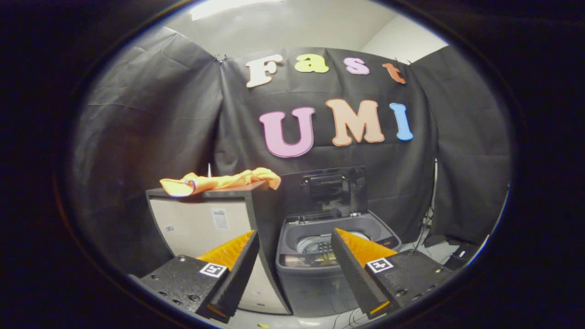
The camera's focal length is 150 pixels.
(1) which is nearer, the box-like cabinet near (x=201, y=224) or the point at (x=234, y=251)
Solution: point at (x=234, y=251)
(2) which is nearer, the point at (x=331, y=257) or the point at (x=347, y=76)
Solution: point at (x=331, y=257)
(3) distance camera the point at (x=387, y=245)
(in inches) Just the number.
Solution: 12.4
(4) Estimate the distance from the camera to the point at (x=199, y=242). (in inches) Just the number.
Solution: 11.3
